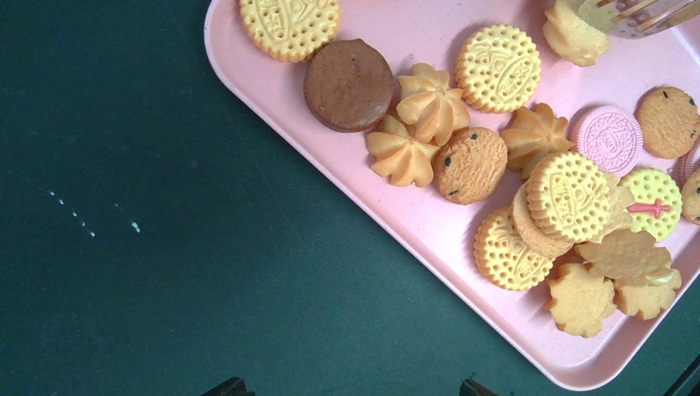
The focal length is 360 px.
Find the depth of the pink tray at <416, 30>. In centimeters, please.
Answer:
Close to 19.3cm.
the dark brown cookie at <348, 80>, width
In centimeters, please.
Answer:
About 4.3cm across.
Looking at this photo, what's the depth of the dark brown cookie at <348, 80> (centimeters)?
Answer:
It's 17.2cm away.
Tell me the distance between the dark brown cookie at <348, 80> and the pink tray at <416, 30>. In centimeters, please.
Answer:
Just about 5.4cm.
